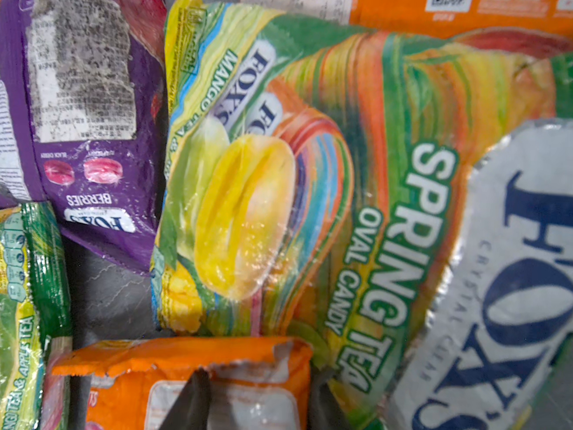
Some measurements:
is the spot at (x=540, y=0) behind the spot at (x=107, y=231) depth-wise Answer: No.
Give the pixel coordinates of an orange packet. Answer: (x=132, y=401)
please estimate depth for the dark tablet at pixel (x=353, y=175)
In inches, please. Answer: No dark tablet in this image.
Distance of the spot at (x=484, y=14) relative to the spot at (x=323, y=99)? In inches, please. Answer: 2.1 in.
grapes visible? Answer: No.
